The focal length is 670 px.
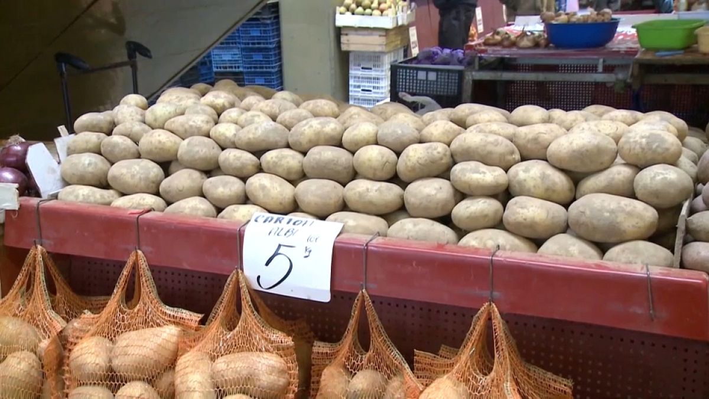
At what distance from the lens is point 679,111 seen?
14.6 feet

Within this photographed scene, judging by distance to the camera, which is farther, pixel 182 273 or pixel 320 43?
pixel 320 43

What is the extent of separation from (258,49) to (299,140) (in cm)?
523

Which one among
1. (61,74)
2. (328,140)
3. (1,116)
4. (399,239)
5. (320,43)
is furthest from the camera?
(320,43)

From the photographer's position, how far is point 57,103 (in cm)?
479

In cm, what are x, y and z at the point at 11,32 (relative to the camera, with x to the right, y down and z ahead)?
(-202, -98, 394)

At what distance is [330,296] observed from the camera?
6.33 feet

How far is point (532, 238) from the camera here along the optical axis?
1864 mm

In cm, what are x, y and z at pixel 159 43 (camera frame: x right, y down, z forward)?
(-156, -125, 536)

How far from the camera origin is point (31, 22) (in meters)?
3.99

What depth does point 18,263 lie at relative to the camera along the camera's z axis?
232cm

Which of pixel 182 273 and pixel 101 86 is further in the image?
pixel 101 86

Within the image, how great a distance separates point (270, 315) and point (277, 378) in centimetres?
24

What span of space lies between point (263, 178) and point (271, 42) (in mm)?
5274

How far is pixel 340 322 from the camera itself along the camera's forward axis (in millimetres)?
2094

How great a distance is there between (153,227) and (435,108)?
1.80m

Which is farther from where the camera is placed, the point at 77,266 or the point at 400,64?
the point at 400,64

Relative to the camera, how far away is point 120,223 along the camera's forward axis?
2.05 meters

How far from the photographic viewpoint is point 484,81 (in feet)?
16.8

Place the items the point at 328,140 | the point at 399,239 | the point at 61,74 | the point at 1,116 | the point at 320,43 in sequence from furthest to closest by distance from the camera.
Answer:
the point at 320,43, the point at 1,116, the point at 61,74, the point at 328,140, the point at 399,239

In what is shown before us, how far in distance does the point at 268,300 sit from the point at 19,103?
3.19 metres

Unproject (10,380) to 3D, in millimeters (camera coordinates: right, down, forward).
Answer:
(-1006, 530, 1956)

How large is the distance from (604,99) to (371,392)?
375cm
